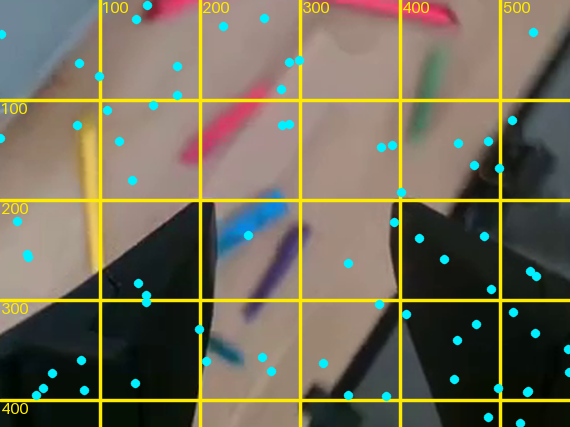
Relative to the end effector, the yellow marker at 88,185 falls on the left.
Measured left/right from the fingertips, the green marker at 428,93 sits 13 cm right.
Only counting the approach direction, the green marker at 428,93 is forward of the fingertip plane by 38 cm.
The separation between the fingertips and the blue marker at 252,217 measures 33 cm.
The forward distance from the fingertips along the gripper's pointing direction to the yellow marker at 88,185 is 27 cm.
